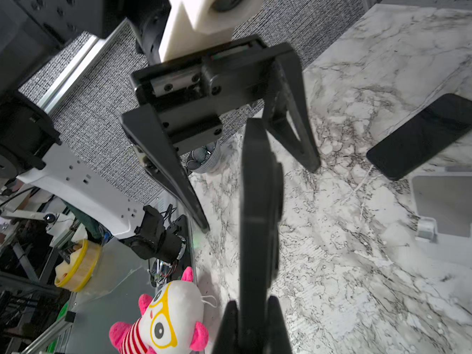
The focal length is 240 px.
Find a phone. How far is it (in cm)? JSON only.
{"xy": [453, 115], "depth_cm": 34.0}
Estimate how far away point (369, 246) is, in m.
0.33
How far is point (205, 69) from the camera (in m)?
0.16
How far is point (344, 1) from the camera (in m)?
0.67
